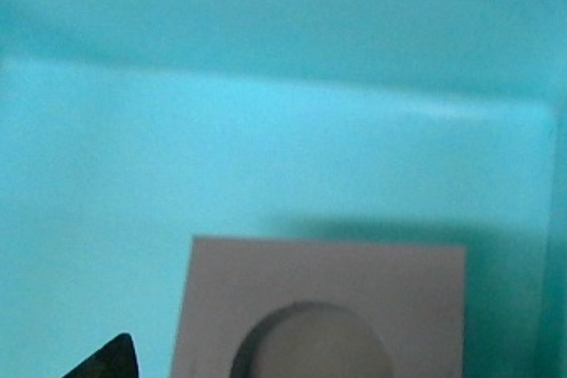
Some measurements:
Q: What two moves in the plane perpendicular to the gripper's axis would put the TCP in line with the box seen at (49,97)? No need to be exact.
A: left: 16 centimetres, down: 6 centimetres
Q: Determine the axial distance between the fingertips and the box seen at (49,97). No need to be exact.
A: 25 centimetres
